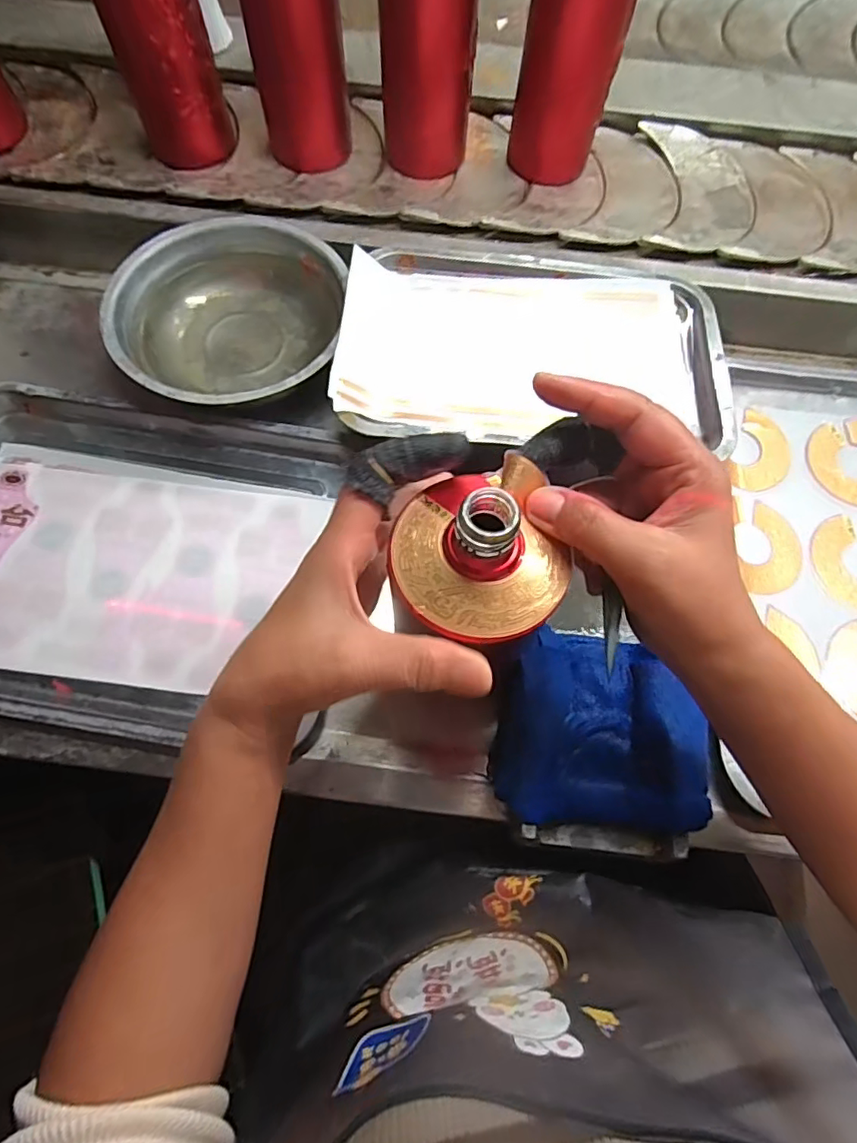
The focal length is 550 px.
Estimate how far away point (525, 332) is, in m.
0.433
